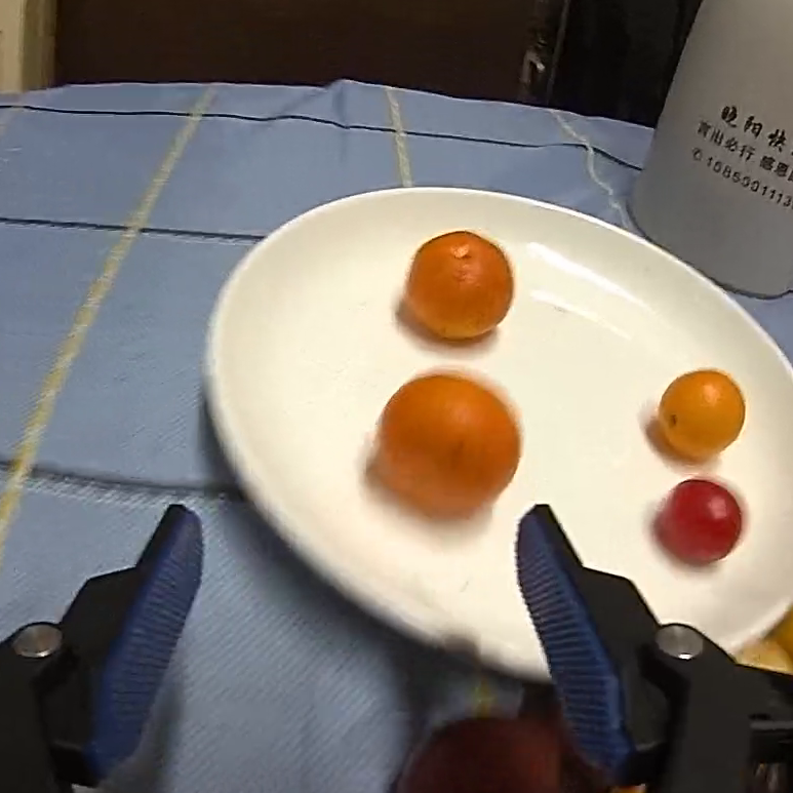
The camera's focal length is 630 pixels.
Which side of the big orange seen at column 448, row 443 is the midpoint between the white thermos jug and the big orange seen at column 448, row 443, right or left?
right
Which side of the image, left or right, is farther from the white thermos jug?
left
